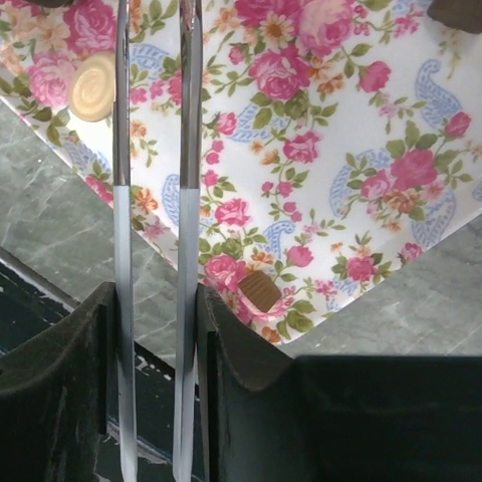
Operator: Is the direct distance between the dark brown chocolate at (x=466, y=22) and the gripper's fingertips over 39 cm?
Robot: No.
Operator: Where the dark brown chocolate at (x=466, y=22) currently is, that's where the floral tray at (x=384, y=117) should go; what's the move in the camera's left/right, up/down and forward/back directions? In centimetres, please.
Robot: 2.3 cm to the right; 3.5 cm up; 3.2 cm back.
